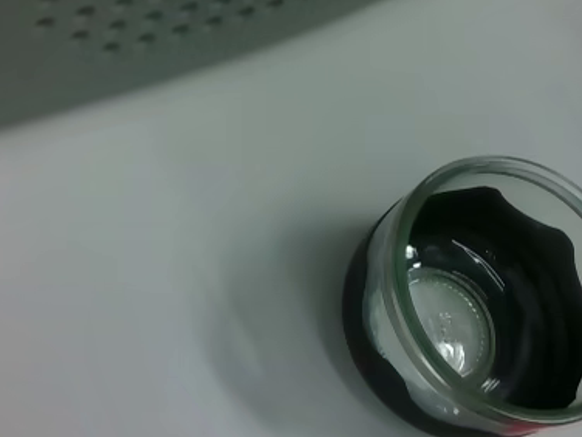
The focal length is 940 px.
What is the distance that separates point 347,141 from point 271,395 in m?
0.091

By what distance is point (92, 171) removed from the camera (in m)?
0.279

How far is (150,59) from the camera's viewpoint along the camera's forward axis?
0.267 m

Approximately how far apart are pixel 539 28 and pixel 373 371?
0.168 m

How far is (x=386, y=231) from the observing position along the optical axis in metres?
0.252

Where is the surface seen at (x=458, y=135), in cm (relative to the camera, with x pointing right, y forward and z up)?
(5.8, 33.1, 2.9)

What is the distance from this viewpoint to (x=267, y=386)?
27.1 cm

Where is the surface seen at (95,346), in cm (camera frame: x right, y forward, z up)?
(-5.4, 25.9, -3.6)

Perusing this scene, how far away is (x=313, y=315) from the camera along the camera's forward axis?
0.285 m

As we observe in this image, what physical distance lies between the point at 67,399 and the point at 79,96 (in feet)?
0.283

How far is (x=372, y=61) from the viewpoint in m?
0.330

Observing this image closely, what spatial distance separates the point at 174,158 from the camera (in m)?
0.290

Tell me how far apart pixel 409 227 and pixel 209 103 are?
88mm

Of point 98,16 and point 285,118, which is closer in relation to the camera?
point 98,16

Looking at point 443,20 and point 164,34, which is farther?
point 443,20

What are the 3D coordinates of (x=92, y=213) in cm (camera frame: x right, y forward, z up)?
(-5.8, 27.4, 0.2)

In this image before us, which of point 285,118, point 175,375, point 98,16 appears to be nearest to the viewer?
point 98,16

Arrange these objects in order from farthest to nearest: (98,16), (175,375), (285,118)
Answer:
1. (285,118)
2. (175,375)
3. (98,16)

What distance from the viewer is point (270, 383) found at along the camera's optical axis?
27.2 cm

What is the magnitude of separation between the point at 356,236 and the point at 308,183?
0.075 feet

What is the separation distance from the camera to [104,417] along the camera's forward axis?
253 mm

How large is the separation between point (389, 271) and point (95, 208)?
9.1cm

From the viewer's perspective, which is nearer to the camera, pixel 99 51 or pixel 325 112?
pixel 99 51
